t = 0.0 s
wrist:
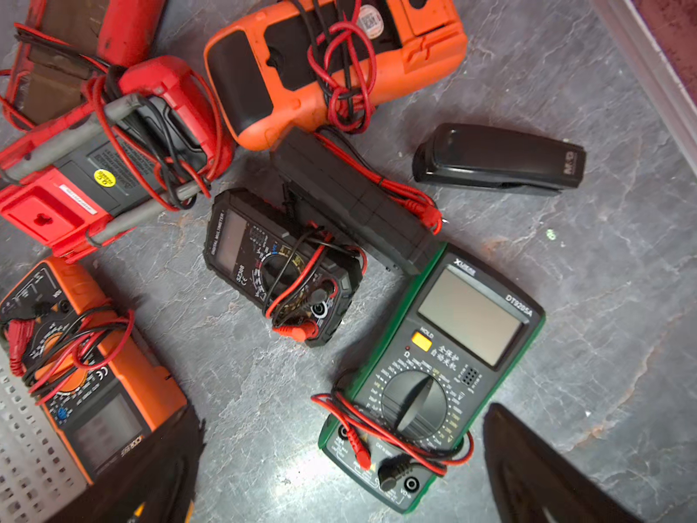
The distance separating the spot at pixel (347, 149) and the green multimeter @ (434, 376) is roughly 16.5 centimetres.
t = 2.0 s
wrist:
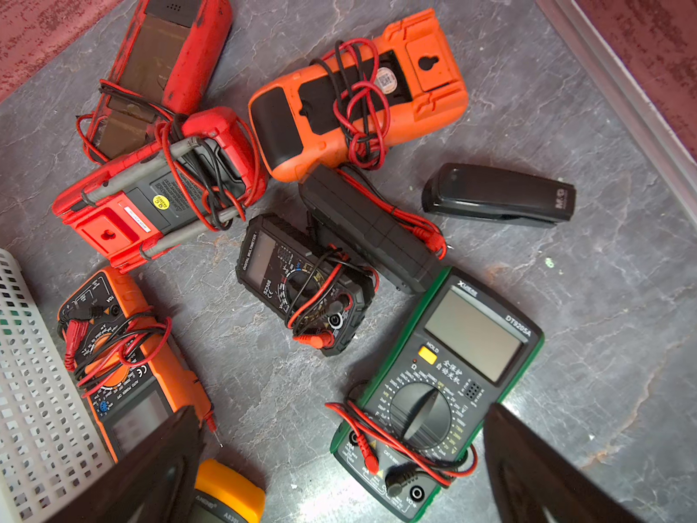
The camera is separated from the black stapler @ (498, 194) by 21.4 centimetres.
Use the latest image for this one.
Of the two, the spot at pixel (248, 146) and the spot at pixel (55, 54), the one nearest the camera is the spot at pixel (248, 146).
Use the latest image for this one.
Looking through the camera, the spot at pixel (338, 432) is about 23.3 centimetres away.
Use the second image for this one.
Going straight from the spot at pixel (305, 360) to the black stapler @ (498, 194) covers 20.6 centimetres.
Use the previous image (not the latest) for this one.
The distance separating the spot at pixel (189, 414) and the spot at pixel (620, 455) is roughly 30.1 centimetres.
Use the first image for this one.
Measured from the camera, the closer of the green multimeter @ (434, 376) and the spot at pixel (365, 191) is the spot at pixel (365, 191).
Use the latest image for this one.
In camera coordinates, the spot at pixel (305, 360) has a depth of 27.3 centimetres.
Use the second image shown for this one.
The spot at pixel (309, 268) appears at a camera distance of 22.7 centimetres.
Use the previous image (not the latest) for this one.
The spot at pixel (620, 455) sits 22.9 centimetres from the camera.
